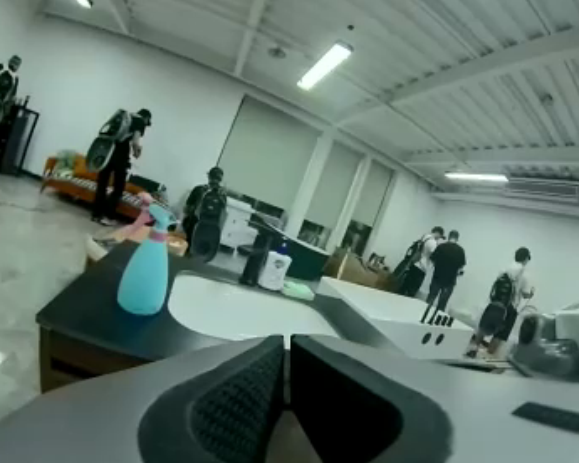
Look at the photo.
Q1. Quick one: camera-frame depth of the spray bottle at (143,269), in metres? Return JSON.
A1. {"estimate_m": 0.39}

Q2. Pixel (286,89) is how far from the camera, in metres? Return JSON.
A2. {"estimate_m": 3.77}

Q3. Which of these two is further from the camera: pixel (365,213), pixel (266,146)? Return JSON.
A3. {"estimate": "pixel (365,213)"}

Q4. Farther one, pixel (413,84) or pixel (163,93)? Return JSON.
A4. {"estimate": "pixel (163,93)"}

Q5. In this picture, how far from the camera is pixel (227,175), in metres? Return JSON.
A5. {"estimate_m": 4.08}

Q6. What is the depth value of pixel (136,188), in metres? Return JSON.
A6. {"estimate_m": 3.34}

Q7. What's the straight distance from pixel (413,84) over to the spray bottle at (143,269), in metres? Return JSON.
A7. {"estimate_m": 3.20}

